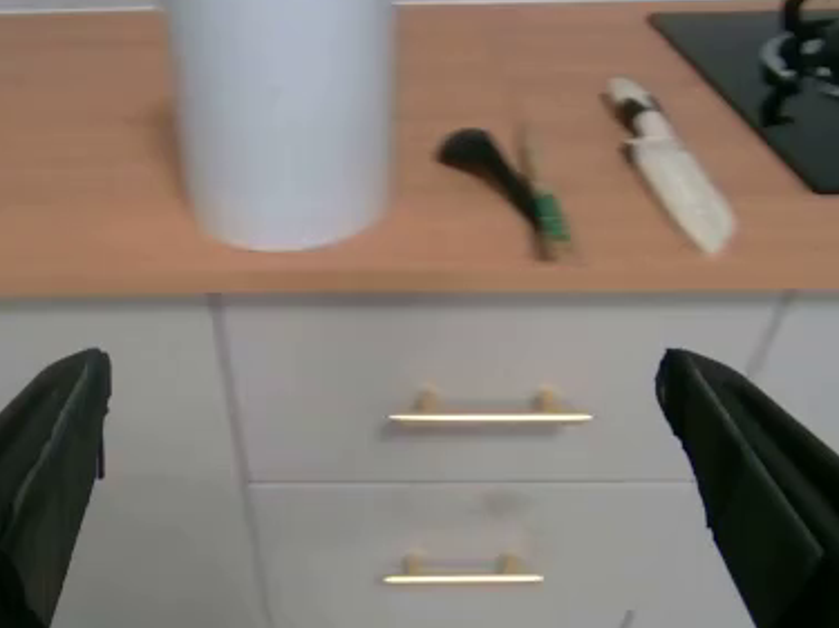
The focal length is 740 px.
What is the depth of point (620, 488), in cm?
60.7
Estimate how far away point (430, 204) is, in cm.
49.5
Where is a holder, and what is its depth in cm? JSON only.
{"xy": [278, 108], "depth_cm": 39.8}
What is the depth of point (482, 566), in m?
0.681
